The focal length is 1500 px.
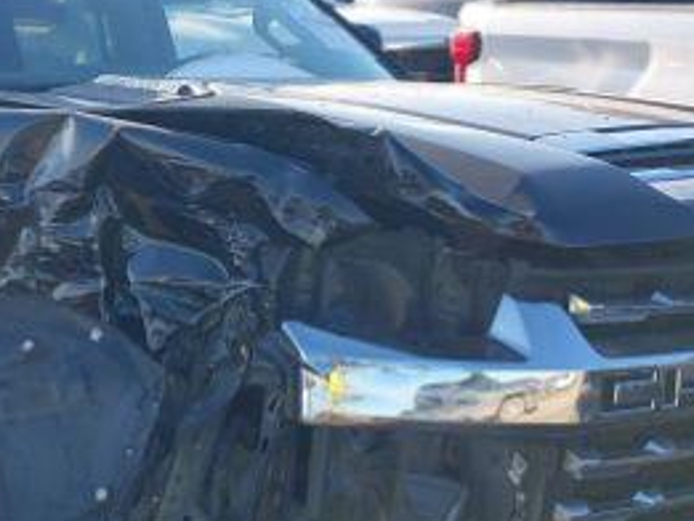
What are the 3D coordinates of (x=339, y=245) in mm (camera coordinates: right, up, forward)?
(-13, 22, 2289)

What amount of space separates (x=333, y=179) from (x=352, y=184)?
36 millimetres

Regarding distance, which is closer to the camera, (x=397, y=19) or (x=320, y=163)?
(x=320, y=163)

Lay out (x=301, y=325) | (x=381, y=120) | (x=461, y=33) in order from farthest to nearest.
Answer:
(x=461, y=33)
(x=381, y=120)
(x=301, y=325)

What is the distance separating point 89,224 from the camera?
2502mm

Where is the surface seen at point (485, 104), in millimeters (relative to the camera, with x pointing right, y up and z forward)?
(267, 302, 3000)

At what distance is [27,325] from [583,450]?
3.14ft

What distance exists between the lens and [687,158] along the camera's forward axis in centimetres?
275

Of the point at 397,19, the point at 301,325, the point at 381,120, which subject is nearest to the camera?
the point at 301,325

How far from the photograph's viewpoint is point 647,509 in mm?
2377

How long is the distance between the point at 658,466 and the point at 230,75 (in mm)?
1671

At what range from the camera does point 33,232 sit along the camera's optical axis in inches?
101

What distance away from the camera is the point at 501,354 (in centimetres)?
220

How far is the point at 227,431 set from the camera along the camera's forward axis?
2.31 metres

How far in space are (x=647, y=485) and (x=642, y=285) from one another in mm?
315

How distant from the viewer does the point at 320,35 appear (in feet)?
14.0

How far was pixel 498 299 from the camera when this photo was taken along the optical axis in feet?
7.41

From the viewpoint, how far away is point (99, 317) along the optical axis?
2470 mm

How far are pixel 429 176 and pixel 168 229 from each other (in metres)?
0.44

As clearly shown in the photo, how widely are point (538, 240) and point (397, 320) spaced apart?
0.80ft

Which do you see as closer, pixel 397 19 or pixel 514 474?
pixel 514 474

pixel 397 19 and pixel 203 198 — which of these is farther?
pixel 397 19

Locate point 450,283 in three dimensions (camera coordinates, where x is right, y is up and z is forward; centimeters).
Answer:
(16, -4, 230)
